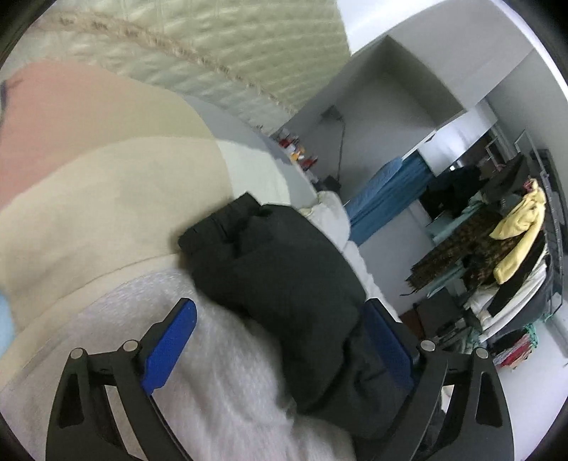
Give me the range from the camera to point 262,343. About 5.3 in.
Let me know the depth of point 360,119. About 38.4 in.
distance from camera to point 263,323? About 5.2 in.
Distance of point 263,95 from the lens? About 19.0 in.
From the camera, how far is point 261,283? About 5.1 in.
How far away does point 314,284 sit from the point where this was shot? About 5.6 in.
